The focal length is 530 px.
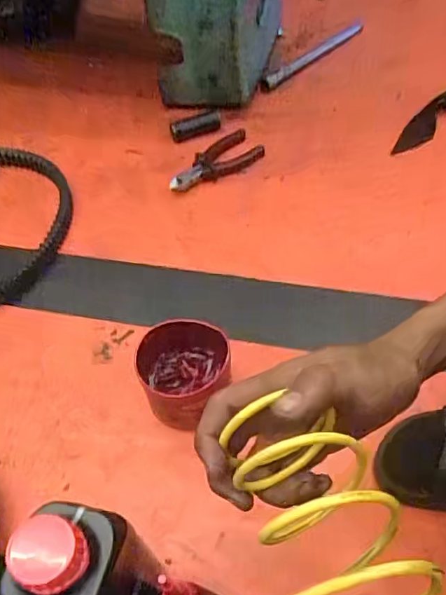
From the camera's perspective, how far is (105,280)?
730 millimetres

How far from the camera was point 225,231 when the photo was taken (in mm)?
846

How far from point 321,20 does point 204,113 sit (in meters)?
0.395

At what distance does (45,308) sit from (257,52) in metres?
0.624

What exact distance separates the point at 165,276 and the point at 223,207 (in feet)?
0.538

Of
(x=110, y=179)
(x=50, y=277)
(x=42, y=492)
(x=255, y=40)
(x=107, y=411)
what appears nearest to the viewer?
(x=42, y=492)

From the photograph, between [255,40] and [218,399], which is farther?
[255,40]

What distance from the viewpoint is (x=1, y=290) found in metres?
0.731

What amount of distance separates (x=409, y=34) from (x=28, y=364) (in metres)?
1.038

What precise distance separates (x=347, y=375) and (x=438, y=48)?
4.093ft

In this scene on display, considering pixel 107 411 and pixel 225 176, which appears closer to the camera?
pixel 107 411

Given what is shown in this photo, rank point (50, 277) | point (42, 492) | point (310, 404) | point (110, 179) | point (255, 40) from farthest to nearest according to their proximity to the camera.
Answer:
point (255, 40), point (110, 179), point (50, 277), point (42, 492), point (310, 404)

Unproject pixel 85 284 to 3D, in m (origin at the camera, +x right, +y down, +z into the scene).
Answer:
(-0.185, -0.013, 0.728)

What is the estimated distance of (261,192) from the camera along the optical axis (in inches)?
32.85

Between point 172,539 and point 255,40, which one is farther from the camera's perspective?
point 255,40

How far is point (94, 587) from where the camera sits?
30.3 cm

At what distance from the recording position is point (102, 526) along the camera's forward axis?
1.090 ft

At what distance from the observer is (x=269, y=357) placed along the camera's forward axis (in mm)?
647

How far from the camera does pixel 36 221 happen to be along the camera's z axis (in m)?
0.814

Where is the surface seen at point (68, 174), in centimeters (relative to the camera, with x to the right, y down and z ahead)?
(-21.6, -16.4, 78.7)

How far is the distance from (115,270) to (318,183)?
355mm

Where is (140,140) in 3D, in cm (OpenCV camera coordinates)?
(-12.5, -22.9, 86.3)

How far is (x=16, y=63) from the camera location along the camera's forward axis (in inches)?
42.11
